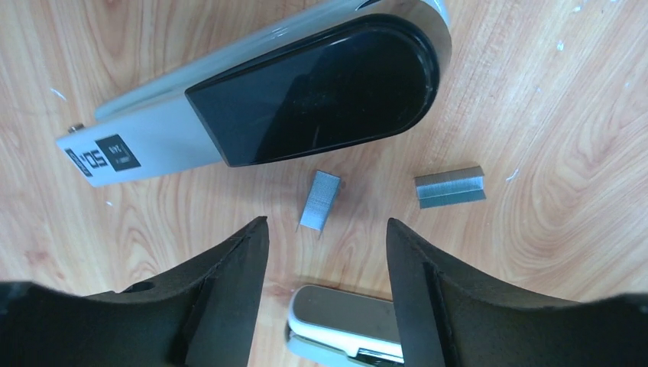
camera to point column 149, row 153 distance pls
Answer: The depth is 0.110 metres.
Give the depth of point column 503, row 17 relative to the camera.
Answer: 0.110 metres.
Along the viewing direction, how far away is point column 371, row 204?
Answer: It's 0.162 metres away.
How much farther away does point column 342, row 292 sit than point column 490, row 144?
Answer: Approximately 0.063 metres.
